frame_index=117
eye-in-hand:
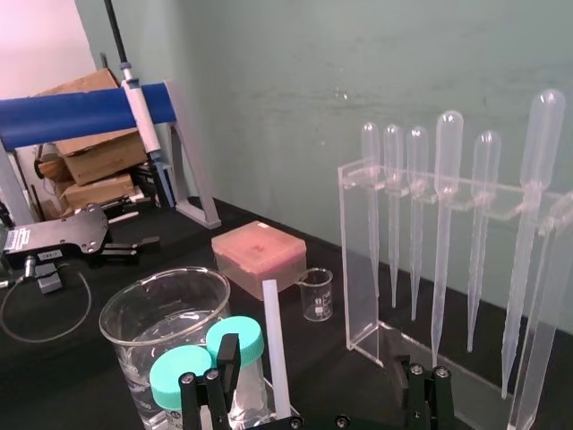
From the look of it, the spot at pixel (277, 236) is 485 mm from the camera.
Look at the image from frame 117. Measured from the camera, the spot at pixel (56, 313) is 467 mm away.
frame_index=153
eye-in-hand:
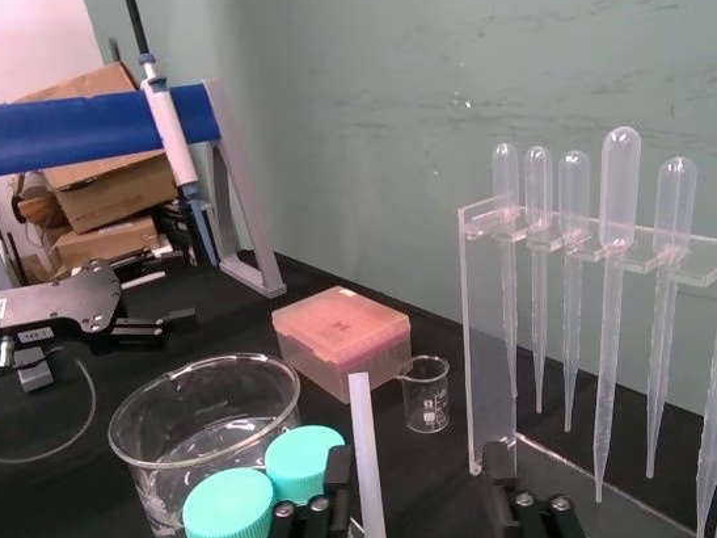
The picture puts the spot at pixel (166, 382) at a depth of 291 mm.
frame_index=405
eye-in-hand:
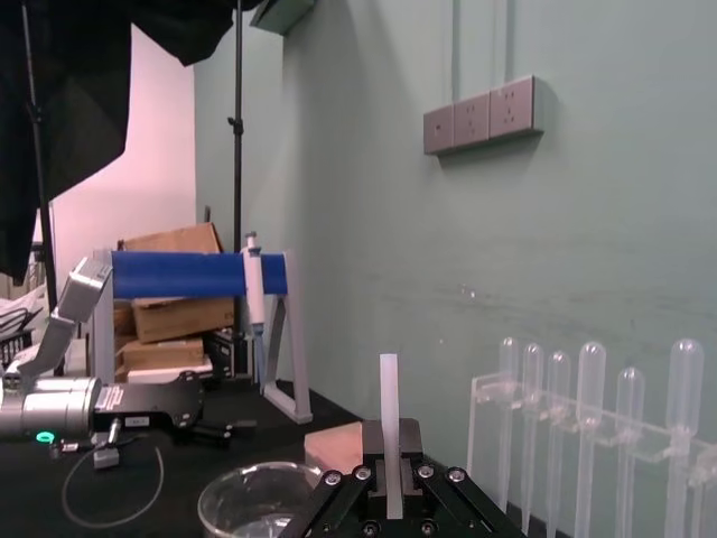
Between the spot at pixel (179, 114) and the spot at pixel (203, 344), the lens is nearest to the spot at pixel (203, 344).
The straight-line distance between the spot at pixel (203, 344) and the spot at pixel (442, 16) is 1572 mm.
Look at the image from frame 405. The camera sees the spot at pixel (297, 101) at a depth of 1461 mm.
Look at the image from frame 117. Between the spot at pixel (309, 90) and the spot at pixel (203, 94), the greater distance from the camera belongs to the spot at pixel (203, 94).
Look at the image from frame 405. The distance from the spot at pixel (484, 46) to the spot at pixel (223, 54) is 1675 mm.
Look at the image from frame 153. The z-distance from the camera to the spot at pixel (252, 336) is 578 mm.
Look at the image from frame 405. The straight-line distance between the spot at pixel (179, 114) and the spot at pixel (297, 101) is 1341 mm.
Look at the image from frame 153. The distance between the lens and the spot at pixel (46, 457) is 427 mm.
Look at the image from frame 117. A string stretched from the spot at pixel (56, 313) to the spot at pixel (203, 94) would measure 982 mm.
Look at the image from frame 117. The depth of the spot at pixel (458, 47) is 569 mm.
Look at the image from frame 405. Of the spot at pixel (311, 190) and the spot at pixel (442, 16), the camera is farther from the spot at pixel (311, 190).
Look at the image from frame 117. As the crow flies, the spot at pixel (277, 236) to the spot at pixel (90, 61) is 2383 mm.
